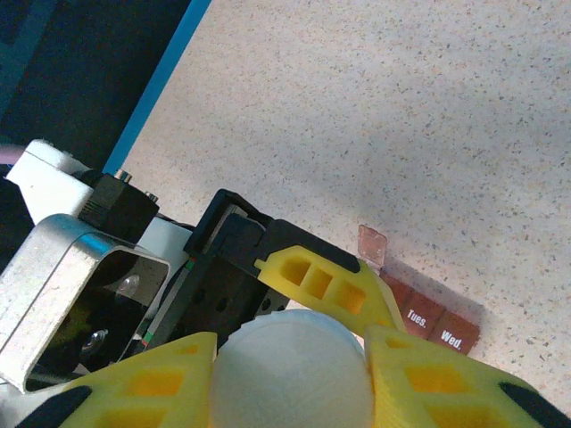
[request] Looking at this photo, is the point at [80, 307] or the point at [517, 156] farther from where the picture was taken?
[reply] point at [517, 156]
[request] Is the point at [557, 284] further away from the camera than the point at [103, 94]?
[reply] no
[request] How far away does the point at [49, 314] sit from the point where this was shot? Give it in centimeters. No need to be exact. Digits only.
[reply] 9
